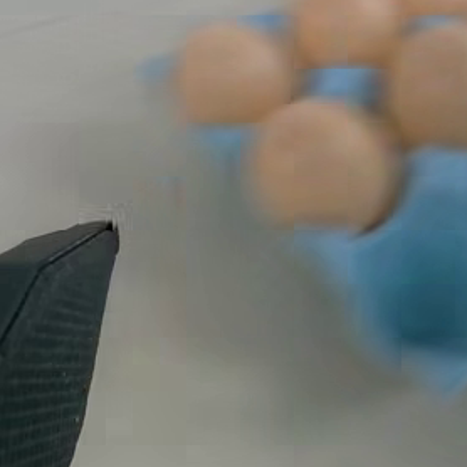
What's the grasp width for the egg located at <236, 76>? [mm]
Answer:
38 mm
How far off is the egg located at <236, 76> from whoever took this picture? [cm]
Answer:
20.0 cm
